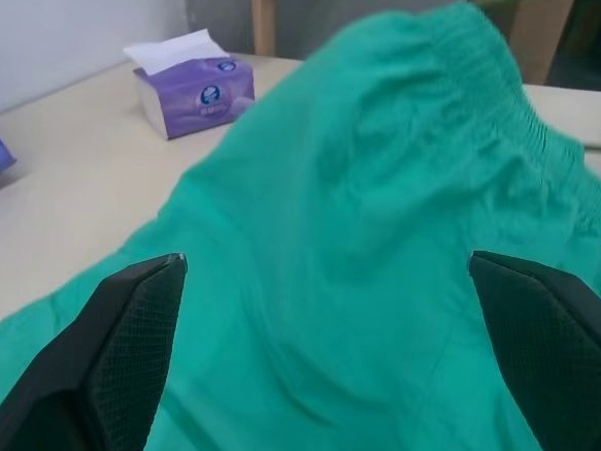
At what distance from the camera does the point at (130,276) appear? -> Around 8.0 cm
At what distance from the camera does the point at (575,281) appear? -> Around 7.7 cm
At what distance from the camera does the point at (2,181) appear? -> Around 38.8 cm
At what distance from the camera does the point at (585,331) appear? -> Around 6.5 cm
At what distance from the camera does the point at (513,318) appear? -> Around 8.4 cm
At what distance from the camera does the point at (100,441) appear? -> Around 6.0 cm
